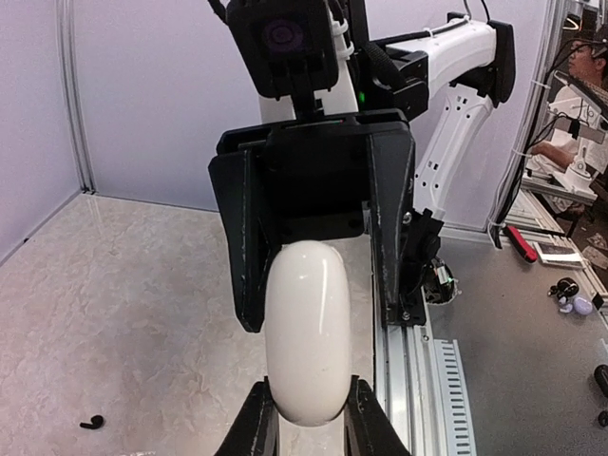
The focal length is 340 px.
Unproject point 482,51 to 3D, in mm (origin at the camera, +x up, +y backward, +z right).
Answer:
(206, -316, 207)

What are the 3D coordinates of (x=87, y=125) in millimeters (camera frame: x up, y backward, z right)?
(255, -688, -540)

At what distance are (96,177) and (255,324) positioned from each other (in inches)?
33.71

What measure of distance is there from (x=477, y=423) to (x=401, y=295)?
0.23 meters

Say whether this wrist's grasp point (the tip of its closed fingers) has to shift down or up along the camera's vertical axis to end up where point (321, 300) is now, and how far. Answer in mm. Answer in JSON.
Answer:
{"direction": "up", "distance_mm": 33}

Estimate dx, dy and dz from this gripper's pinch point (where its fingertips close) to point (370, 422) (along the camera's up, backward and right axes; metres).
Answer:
(0.006, 0.026, 0.014)

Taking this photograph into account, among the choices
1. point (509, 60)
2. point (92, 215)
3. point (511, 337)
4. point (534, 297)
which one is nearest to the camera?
point (509, 60)

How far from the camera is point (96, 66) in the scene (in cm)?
60.2

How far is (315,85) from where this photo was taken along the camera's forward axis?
131mm

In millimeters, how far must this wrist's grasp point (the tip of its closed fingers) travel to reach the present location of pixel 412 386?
358

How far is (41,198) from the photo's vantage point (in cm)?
61.4

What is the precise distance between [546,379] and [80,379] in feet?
2.18

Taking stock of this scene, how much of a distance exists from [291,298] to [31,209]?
2.630 feet

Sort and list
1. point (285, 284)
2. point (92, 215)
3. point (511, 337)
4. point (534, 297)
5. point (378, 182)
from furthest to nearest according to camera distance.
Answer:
point (92, 215), point (534, 297), point (511, 337), point (378, 182), point (285, 284)

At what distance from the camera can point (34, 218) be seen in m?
0.60

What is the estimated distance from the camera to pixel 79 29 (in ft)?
1.81

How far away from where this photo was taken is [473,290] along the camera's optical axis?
545 millimetres

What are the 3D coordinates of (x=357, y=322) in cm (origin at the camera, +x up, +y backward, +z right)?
(-13.8, -47.7, 7.7)

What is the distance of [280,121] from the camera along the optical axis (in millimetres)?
171

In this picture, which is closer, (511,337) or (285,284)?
(285,284)

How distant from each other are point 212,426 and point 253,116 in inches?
21.52

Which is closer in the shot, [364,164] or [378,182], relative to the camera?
[378,182]

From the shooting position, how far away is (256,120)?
0.64 metres

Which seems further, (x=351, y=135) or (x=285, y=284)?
(x=351, y=135)

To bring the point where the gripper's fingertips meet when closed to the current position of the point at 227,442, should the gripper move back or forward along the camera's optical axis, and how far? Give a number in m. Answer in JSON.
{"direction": "back", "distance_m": 0.032}

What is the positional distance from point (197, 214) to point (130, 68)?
35.8cm

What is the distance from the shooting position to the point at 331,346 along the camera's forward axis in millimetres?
76
